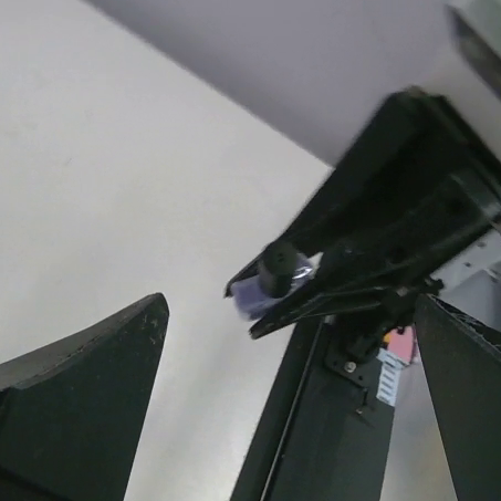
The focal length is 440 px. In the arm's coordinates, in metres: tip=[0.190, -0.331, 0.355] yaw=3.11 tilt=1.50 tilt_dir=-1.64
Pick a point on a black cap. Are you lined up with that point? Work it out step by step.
Black cap: pixel (275, 263)
Going straight down, the gripper lands at: (122, 458)
Error right in the image ≈ 0.007 m
Error up in the image ≈ 0.033 m
Image right, in the arm's axes = (cos(yaw), sin(yaw)) = (cos(3.11), sin(3.11)) = (-1.000, 0.032)
Image up, in the arm's axes = (-sin(yaw), cos(yaw)) = (-0.032, -1.000)
Move = error right * image right + error up * image up = 0.007 * (-1.000, 0.032) + 0.033 * (-0.032, -1.000) = (-0.008, -0.033) m
Goal = tip + move = (0.190, -0.331) + (-0.008, -0.033) = (0.182, -0.364) m
Length of the move = sqrt((-0.008)^2 + (-0.033)^2) = 0.034 m
Lined up (within 0.02 m)? 0.034 >= 0.02, so no
